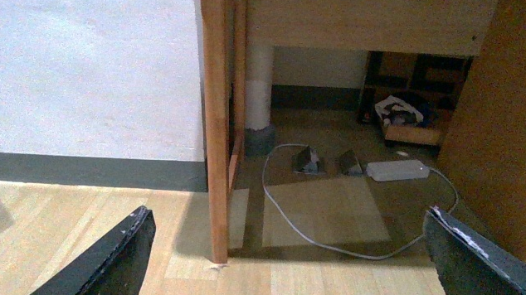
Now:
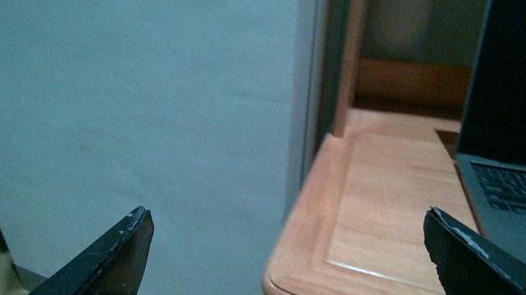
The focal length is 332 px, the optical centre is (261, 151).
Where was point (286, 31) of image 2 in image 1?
out of view
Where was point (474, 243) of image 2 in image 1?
on the gripper
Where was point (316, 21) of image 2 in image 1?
out of view
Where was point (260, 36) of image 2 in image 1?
out of view
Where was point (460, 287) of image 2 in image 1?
on the gripper
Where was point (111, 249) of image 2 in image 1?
on the gripper
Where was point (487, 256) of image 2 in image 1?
on the gripper
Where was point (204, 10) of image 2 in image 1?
out of view
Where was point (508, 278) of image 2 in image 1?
on the gripper
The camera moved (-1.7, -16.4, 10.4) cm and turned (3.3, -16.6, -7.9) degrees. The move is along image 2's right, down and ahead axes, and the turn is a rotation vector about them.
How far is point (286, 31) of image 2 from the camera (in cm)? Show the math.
In image 1: out of view, so can't triangulate
Estimated depth ≈ 45.7 cm
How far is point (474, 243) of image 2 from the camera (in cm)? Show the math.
In image 1: it moves with the camera, so can't triangulate
Estimated depth ≈ 8.1 cm
